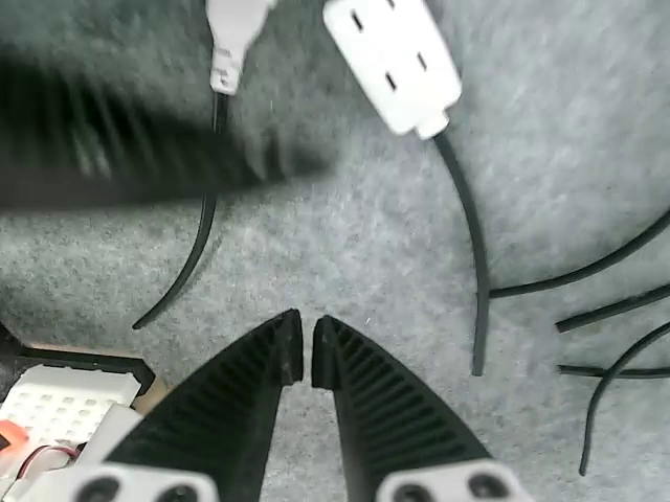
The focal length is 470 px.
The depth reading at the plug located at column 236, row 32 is 0.172 m.
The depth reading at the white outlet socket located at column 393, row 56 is 0.159 m.
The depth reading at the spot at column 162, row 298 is 0.223 m.
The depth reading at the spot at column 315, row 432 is 0.260 m.
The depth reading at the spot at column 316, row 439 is 0.262 m.
